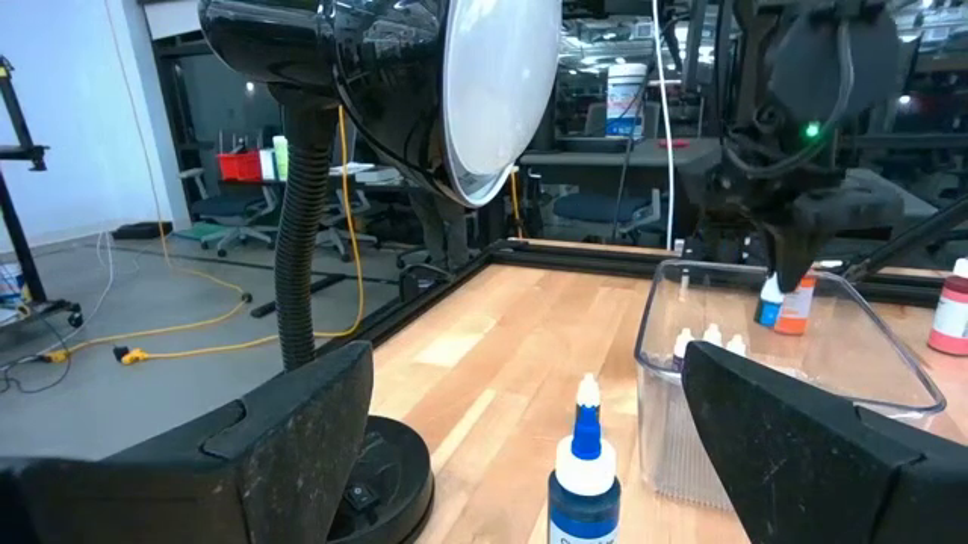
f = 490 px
move to the small bottle at (583,482) in tool frame (centimeters; count right and down and forward as positive): [3, 10, 8]
